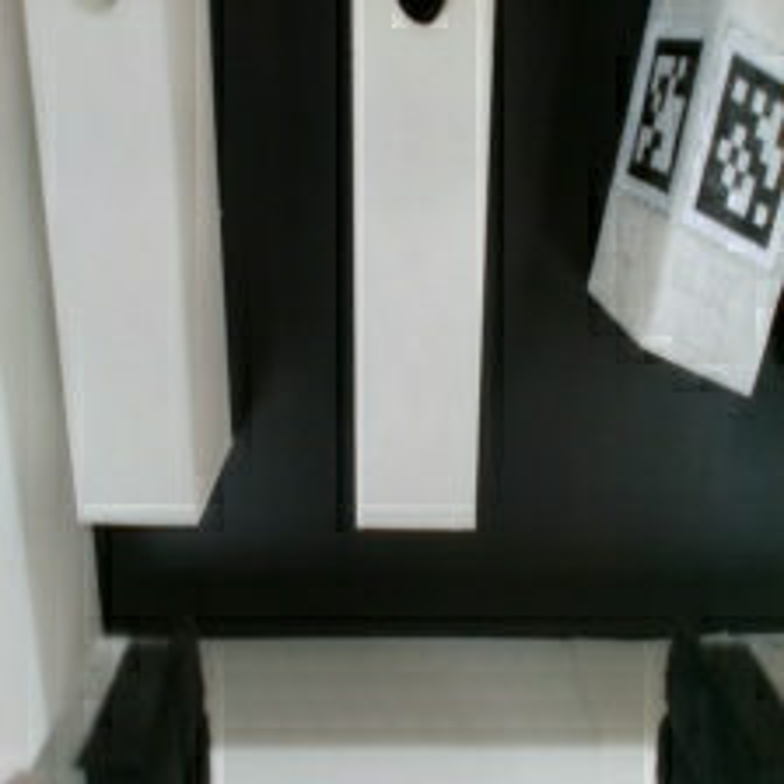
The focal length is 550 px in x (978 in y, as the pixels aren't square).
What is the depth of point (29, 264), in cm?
14.1
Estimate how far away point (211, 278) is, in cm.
15.1
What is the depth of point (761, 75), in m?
0.12
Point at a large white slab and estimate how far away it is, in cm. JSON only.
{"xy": [421, 92], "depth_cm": 12.3}
